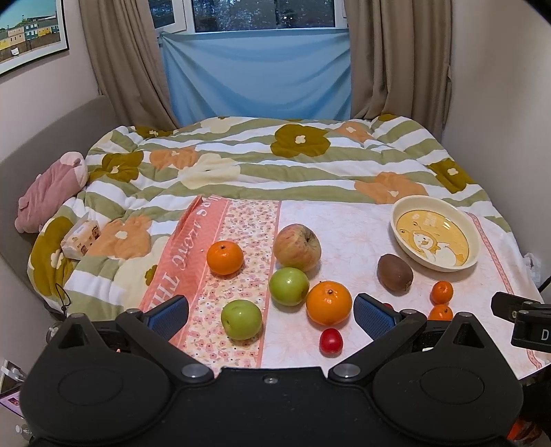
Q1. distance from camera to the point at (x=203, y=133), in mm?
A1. The point at (x=203, y=133) is at a depth of 1271 mm.

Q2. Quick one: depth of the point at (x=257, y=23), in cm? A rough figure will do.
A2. The point at (x=257, y=23) has a depth from the camera of 111 cm.

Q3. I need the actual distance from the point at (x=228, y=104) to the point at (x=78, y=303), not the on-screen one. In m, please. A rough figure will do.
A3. Between the point at (x=228, y=104) and the point at (x=78, y=303), the distance is 1.41 m.

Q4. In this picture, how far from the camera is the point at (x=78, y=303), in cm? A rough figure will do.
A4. The point at (x=78, y=303) appears at a camera distance of 58 cm.

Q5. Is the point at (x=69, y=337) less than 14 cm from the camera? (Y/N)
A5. Y

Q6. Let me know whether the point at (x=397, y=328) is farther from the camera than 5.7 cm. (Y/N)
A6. Y

